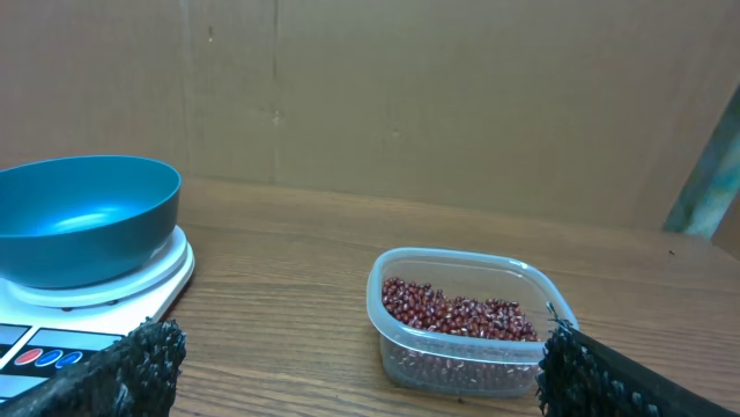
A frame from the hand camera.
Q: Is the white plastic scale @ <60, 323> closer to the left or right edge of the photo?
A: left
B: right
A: A
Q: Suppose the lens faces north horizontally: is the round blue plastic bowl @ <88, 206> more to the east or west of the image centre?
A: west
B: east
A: A
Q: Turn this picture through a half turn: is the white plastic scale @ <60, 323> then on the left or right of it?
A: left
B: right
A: B
